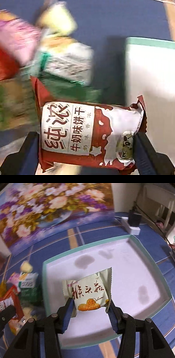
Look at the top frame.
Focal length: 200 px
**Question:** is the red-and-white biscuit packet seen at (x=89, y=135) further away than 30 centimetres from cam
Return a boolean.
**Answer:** false

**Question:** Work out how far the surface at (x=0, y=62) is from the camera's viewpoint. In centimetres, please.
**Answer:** roughly 22.8 centimetres

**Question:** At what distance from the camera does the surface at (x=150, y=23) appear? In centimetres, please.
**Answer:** roughly 29.0 centimetres

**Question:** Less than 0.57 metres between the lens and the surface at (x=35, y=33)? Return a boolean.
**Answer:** true

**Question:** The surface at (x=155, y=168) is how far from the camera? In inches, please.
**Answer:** roughly 3.2 inches

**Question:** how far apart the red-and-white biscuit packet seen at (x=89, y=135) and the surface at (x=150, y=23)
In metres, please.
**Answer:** roughly 0.242 metres

